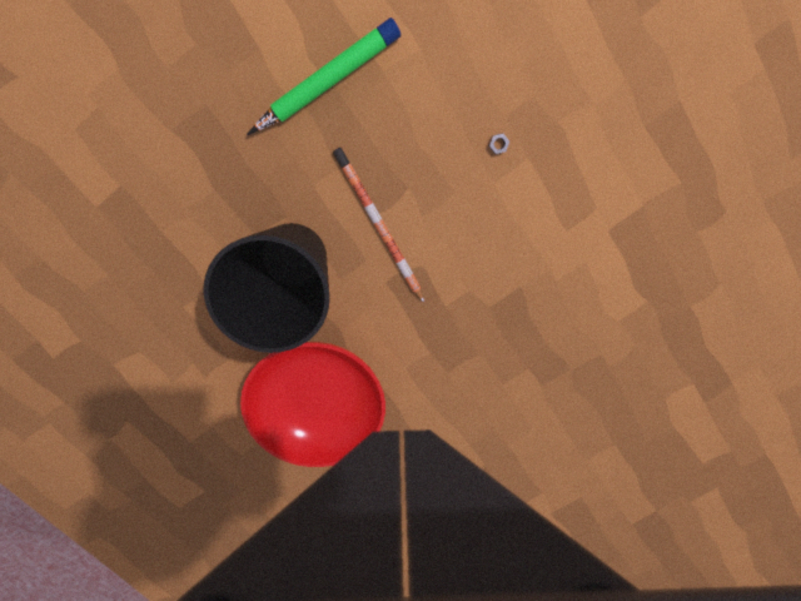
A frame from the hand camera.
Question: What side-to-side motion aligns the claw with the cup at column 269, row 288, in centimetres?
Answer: Best guess: 9.7 cm to the left.

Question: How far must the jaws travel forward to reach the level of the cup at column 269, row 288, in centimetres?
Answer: 26.9 cm more.

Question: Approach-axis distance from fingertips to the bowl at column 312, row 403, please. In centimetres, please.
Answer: 29.1 cm in the pointing direction.

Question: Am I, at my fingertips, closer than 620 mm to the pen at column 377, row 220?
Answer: yes

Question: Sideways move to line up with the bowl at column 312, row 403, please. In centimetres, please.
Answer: Close to 7.4 cm to the left.

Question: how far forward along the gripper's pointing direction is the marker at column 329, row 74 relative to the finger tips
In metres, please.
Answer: It's 0.274 m.

